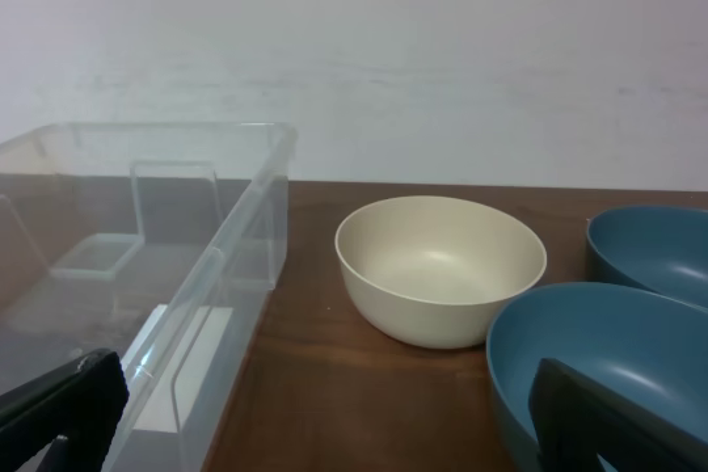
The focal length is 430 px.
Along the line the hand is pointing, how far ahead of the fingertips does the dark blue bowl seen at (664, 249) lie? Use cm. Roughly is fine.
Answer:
Measured along the approach axis, the fingertips are short of the dark blue bowl seen at (664, 249) by 29 centimeters.
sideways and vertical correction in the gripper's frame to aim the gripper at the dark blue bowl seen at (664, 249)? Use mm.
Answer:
The sideways and vertical offset from the gripper's axis to the dark blue bowl seen at (664, 249) is 321 millimeters right and 107 millimeters down.
